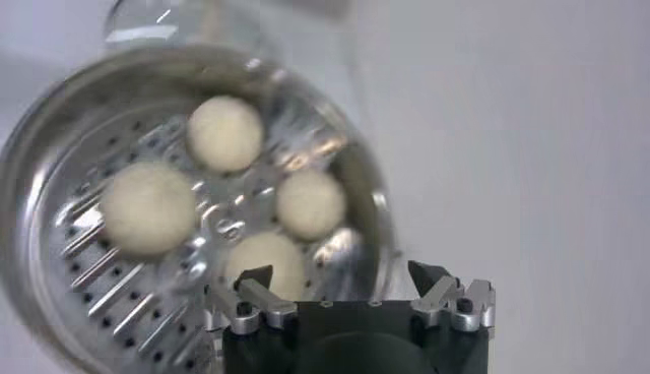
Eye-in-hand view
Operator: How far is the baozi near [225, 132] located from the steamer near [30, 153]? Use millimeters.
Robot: around 142 millimeters
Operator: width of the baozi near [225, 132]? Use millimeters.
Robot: around 72 millimeters
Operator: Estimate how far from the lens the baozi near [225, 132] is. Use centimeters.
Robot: around 31.7 centimeters
